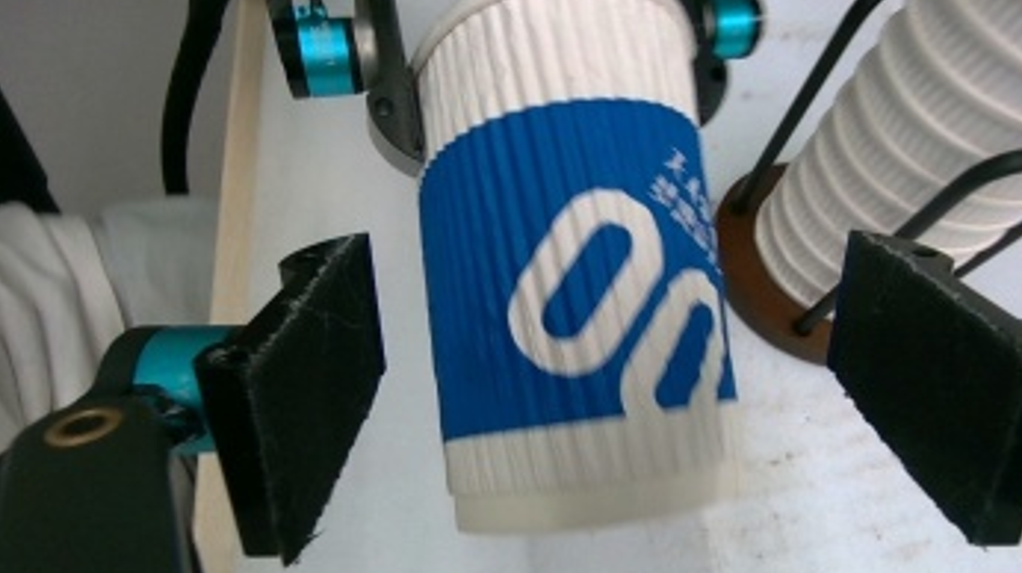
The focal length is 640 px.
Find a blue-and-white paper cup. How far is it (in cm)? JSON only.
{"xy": [583, 370], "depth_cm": 10.3}
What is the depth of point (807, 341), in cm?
27.0
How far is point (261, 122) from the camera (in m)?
0.296
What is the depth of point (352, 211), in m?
0.280
